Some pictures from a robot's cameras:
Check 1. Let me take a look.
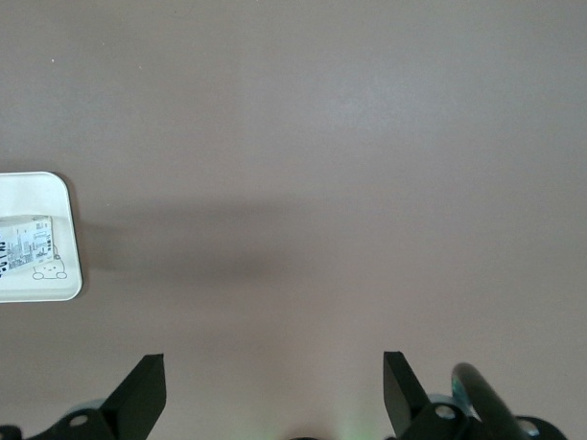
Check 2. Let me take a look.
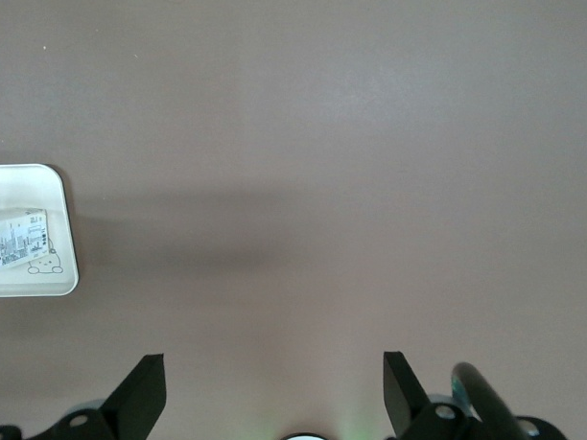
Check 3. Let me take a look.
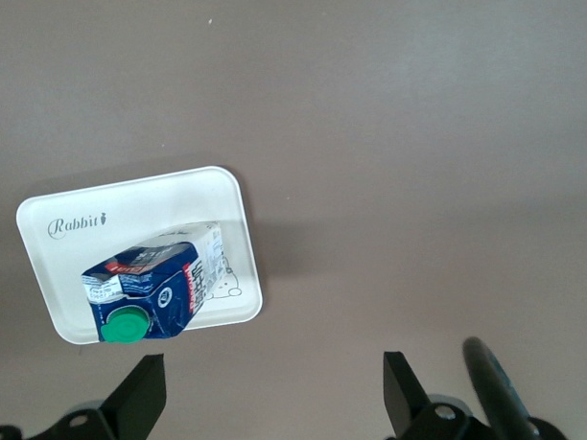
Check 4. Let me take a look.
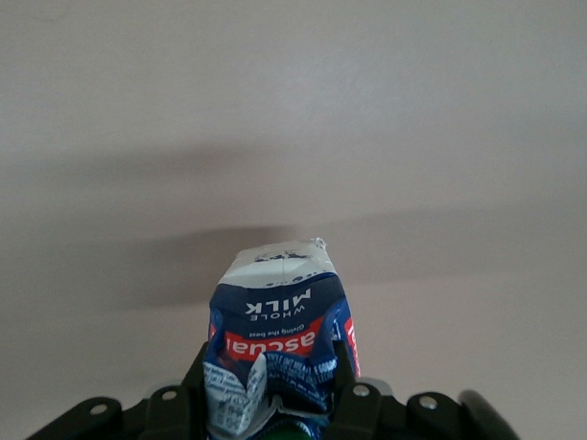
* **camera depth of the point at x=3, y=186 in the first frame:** 60 cm
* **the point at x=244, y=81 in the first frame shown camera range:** 56 cm
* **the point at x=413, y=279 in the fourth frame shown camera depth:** 43 cm
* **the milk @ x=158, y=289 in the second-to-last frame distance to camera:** 31 cm
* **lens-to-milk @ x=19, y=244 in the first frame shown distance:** 54 cm
